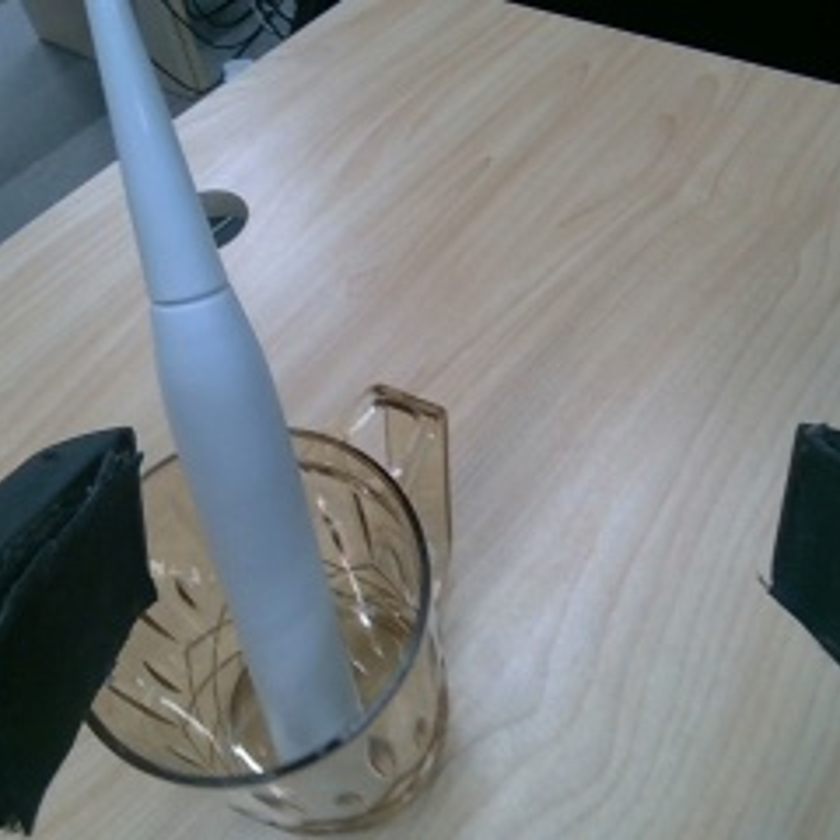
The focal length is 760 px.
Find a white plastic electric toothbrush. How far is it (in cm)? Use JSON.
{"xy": [222, 397], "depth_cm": 14.5}
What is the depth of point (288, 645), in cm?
17.1
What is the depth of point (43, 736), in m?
0.072
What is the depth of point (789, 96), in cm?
37.6
